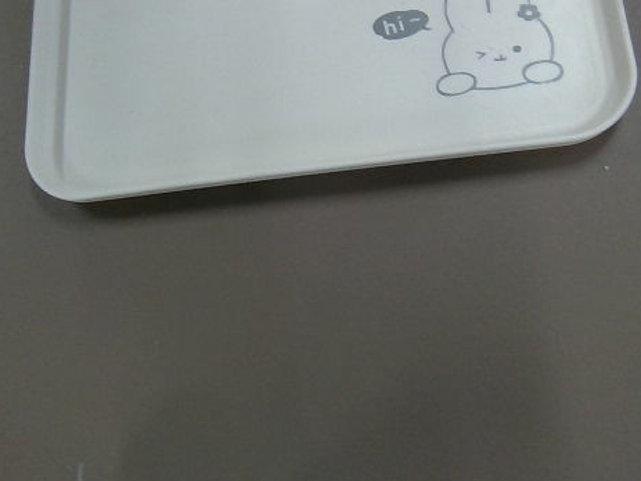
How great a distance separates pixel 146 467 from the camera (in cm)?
30.3

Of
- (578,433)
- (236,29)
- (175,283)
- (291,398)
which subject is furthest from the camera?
(236,29)

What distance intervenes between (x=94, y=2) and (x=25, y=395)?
0.222 meters

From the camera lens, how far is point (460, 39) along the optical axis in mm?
322

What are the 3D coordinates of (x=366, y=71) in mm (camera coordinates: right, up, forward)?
(23, 87, 328)

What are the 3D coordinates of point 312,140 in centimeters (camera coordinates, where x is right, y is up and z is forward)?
(-0.4, 5.1, 32.3)

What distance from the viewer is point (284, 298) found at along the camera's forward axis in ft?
1.015

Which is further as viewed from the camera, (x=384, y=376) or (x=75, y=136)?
(x=75, y=136)

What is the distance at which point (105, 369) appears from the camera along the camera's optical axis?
0.318 meters

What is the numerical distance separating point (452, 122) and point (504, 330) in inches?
4.04

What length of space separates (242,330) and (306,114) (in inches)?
4.48

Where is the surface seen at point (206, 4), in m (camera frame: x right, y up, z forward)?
(-0.063, 0.132, 0.356)

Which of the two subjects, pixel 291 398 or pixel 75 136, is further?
pixel 75 136

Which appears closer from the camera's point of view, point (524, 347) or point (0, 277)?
point (524, 347)

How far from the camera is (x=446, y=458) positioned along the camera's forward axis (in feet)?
0.916

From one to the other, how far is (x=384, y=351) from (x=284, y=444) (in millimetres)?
62

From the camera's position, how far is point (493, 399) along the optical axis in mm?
281

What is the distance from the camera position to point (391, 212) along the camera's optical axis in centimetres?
31.0

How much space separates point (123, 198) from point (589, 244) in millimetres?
231

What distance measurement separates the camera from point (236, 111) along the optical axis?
33.6cm

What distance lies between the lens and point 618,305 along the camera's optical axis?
11.05 inches

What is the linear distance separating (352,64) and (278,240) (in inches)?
3.90

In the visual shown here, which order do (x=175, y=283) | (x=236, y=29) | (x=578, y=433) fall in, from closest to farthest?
(x=578, y=433)
(x=175, y=283)
(x=236, y=29)
